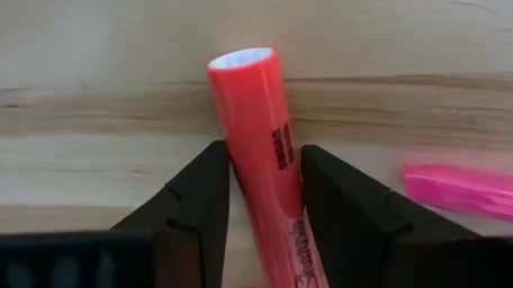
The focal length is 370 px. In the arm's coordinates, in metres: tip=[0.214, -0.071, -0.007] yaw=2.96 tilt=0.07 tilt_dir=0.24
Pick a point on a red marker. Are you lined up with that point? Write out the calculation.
Red marker: pixel (257, 131)
Spot straight below the gripper: (270, 158)
Error right in the image ≈ -0.004 m
Error up in the image ≈ 0.016 m
Image right, in the arm's axes = (cos(yaw), sin(yaw)) = (cos(2.96), sin(2.96)) = (-0.984, 0.181)
Image up, in the arm's axes = (-sin(yaw), cos(yaw)) = (-0.181, -0.984)
Move = error right × image right + error up × image up = -0.004 × (-0.984, 0.181) + 0.016 × (-0.181, -0.984) = (0.001, -0.016) m
New position = tip + move = (0.214, -0.071) + (0.001, -0.016) = (0.215, -0.087) m
Distance to move = √(0.001² + (-0.016)²) = 0.016 m
Lined up (within 0.02 m)? 0.016 < 0.02, so yes
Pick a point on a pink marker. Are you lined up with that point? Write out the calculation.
Pink marker: pixel (504, 196)
Spot straight below the gripper: (270, 158)
Error right in the image ≈ 0.060 m
Error up in the image ≈ -0.001 m
Image right, in the arm's axes = (cos(yaw), sin(yaw)) = (cos(2.96), sin(2.96)) = (-0.984, 0.181)
Image up, in the arm's axes = (-sin(yaw), cos(yaw)) = (-0.181, -0.984)
Move = error right × image right + error up × image up = 0.060 × (-0.984, 0.181) + (-0.001) × (-0.181, -0.984) = (-0.059, 0.012) m
New position = tip + move = (0.214, -0.071) + (-0.059, 0.012) = (0.155, -0.059) m
Distance to move = √((-0.059)² + 0.012²) = 0.060 m
Lined up (within 0.02 m)? 0.060 ≥ 0.02, so no
